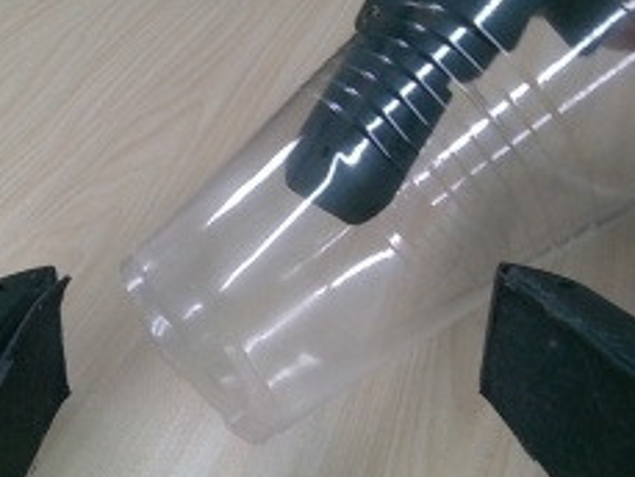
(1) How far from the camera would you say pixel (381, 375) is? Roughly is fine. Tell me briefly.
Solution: From the viewpoint of this photo, pixel (381, 375) is 8 inches away.
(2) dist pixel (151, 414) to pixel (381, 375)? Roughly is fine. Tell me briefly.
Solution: The direct distance between pixel (151, 414) and pixel (381, 375) works out to 3 inches.
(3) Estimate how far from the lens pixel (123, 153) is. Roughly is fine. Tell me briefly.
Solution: Pixel (123, 153) has a depth from the camera of 12 inches.
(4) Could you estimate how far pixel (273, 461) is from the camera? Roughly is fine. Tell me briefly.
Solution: Pixel (273, 461) lies at roughly 7 inches from the camera.
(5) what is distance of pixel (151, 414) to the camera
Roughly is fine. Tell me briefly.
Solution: The camera is separated from pixel (151, 414) by 8 inches.
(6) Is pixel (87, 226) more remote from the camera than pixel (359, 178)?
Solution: Yes.
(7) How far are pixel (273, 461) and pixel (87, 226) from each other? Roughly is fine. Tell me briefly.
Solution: distance from pixel (273, 461) to pixel (87, 226) is roughly 5 inches
